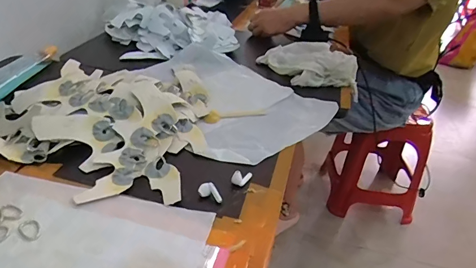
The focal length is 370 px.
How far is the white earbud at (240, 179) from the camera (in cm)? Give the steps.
Opposite edges: (231, 177), (251, 177)
True size ≈ 2.6 cm
Size in the image = 251 − 231 = 20 px
Depth = focal length × true size / size in the image = 370 × 2.6 / 20 = 48.1 cm
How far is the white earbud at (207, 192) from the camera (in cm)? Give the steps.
Opposite edges: (197, 189), (222, 198)
True size ≈ 3.2 cm
Size in the image = √((222 − 197)² + (198 − 189)²) = 27 px
Depth = focal length × true size / size in the image = 370 × 3.2 / 27 = 43.9 cm
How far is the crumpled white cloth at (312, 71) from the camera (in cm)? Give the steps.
Opposite edges: (256, 58), (356, 83)
True size ≈ 22.0 cm
Size in the image = √((356 − 256)² + (83 − 58)²) = 103 px
Depth = focal length × true size / size in the image = 370 × 22.0 / 103 = 79.0 cm
